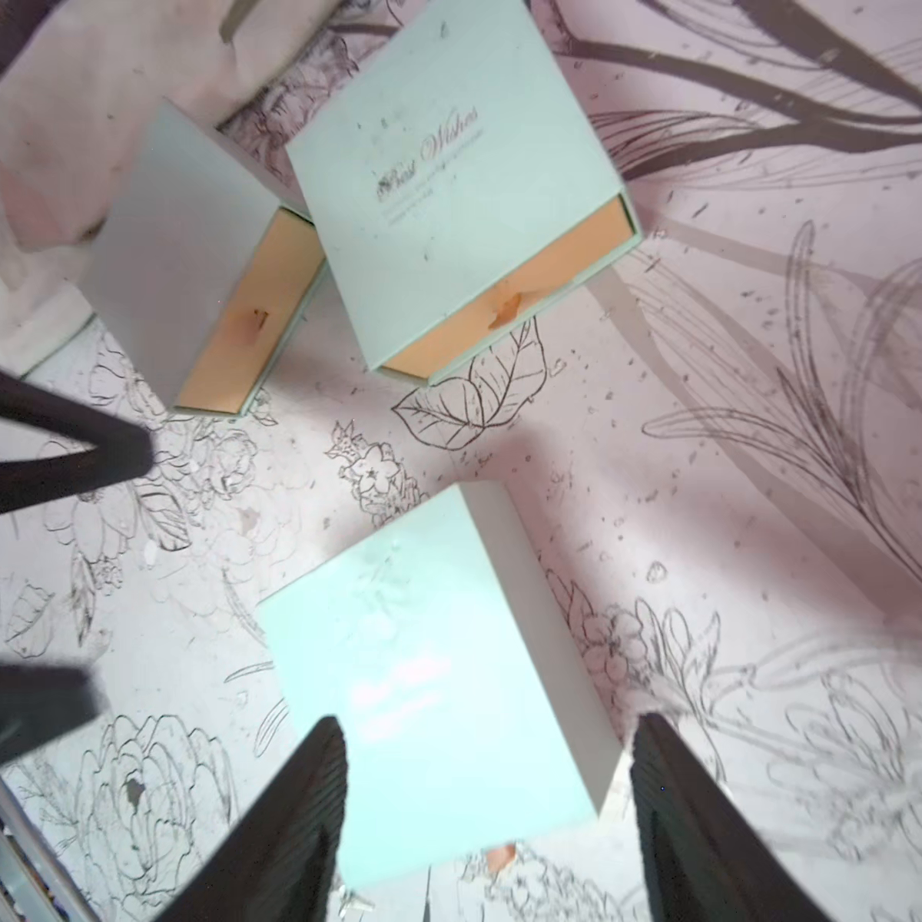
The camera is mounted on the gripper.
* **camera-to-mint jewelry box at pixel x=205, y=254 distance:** 0.203 meters.
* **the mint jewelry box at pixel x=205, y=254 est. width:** 0.095 meters.
